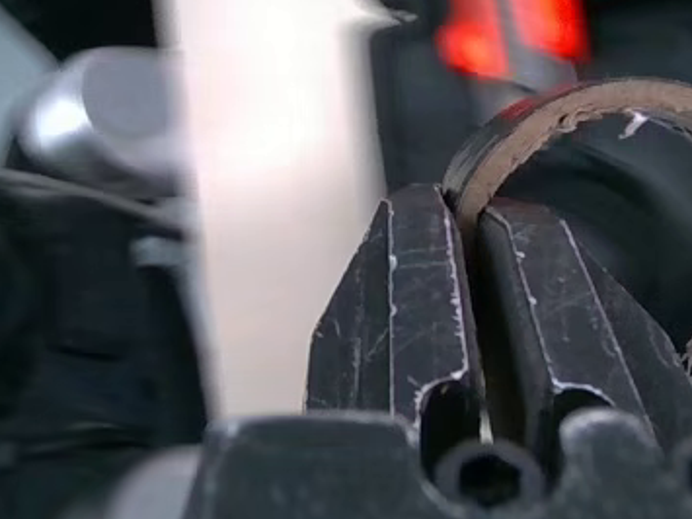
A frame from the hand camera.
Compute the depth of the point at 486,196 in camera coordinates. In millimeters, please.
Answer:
92 millimeters from the camera.
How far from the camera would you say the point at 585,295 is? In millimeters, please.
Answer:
The point at 585,295 sits about 69 millimeters away.
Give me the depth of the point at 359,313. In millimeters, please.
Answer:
72 millimeters.
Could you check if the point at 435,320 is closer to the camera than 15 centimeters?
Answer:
yes
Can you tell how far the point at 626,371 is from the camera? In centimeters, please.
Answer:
Approximately 6.2 centimeters.
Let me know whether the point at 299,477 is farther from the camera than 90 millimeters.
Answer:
no
